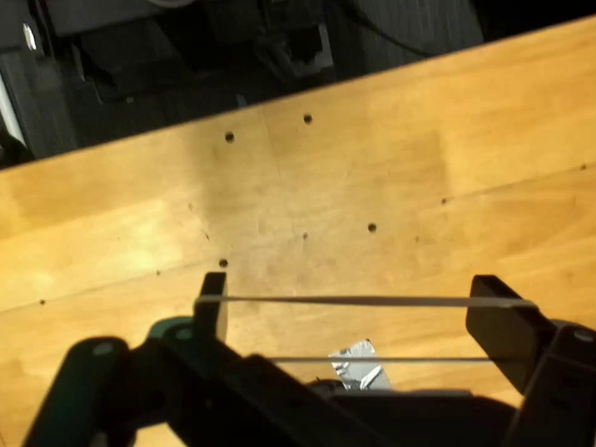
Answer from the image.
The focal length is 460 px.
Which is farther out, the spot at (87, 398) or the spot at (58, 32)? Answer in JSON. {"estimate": "spot at (58, 32)"}
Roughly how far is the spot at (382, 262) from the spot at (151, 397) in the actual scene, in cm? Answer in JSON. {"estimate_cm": 40.1}
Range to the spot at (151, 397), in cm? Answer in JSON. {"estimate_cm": 10.1}
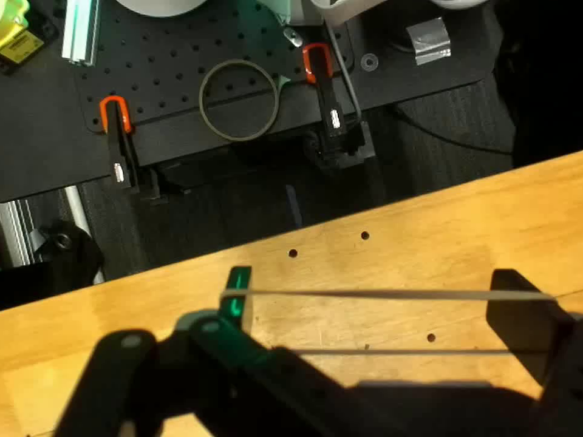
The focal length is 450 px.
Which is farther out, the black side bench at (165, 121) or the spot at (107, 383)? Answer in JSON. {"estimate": "black side bench at (165, 121)"}
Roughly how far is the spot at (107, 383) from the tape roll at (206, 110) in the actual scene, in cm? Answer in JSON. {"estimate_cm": 41.8}
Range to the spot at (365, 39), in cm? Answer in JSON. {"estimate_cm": 46.6}
